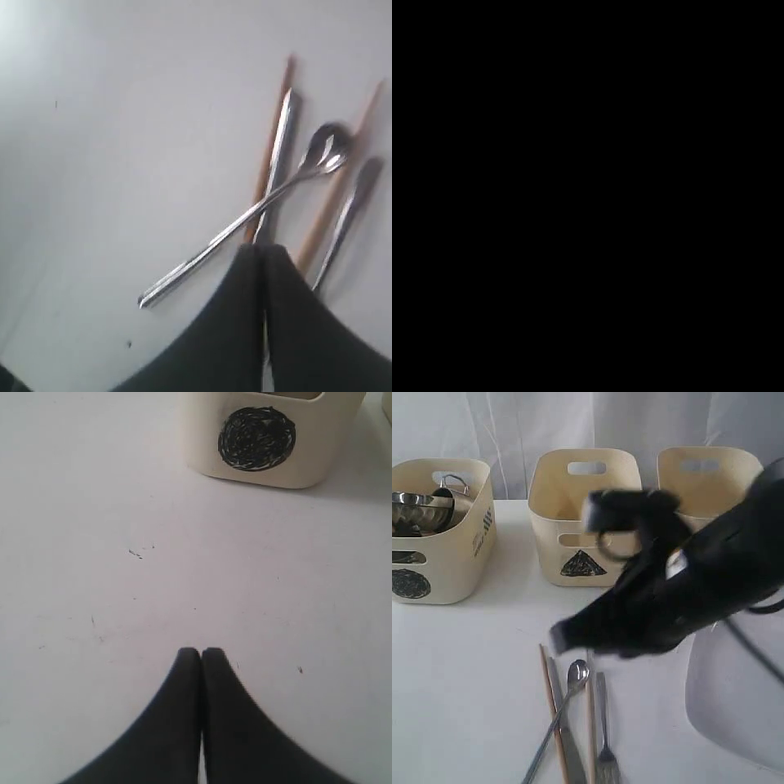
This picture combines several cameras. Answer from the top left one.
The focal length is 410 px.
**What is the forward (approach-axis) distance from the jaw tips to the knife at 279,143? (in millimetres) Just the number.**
179

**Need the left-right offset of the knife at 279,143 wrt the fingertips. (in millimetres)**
18 to the right

